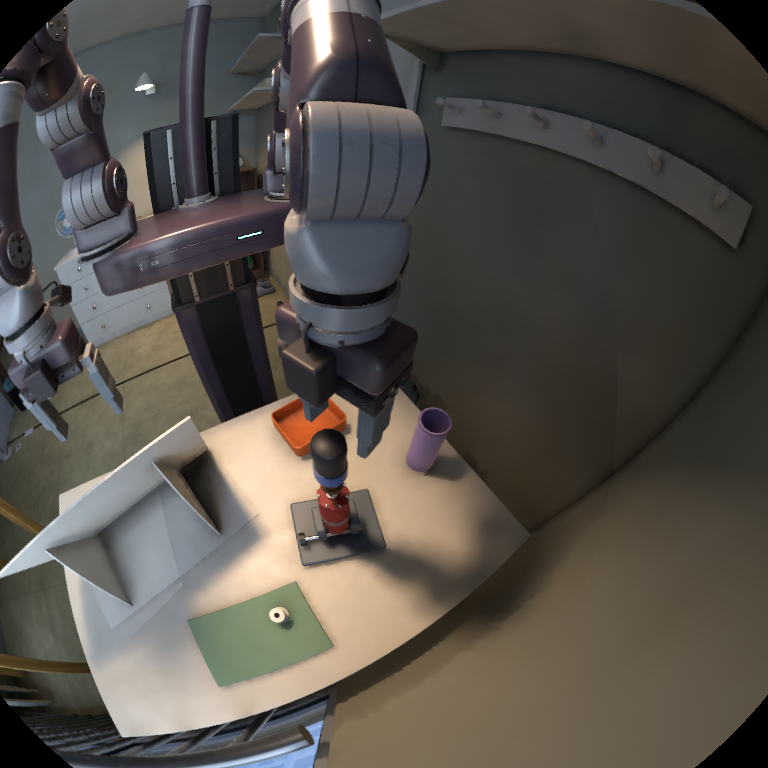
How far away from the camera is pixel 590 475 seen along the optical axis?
0.64 metres

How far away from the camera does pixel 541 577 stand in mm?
411

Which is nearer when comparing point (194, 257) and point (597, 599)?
point (597, 599)

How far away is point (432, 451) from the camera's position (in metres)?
0.52

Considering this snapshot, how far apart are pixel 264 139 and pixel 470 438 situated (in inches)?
100.72

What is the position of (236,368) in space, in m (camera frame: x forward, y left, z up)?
(0.871, 0.471, 0.049)

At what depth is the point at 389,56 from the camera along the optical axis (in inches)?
3.83

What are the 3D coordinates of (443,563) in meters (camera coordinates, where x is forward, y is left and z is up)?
(0.458, -0.106, -0.320)

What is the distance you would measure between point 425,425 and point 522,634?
0.40 metres

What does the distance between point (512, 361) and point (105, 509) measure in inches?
37.73

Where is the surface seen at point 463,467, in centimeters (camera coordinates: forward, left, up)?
(60.1, -16.9, -17.7)

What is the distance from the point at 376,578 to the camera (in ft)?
1.41

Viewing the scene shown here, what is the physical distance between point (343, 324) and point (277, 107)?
0.42 m

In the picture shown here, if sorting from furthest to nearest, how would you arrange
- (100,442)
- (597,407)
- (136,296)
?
(136,296) > (100,442) > (597,407)

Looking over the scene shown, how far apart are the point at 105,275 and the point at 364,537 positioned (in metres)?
0.63

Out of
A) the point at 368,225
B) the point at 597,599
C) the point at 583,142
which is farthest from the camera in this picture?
the point at 583,142

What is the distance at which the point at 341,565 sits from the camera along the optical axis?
0.44 meters

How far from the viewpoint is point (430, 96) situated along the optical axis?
564 mm

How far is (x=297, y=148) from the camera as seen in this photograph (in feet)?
0.30

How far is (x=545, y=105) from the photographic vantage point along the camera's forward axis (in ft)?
1.20

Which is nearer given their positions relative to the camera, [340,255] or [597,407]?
[340,255]

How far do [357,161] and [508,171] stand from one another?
0.67m

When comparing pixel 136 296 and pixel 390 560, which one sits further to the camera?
pixel 136 296
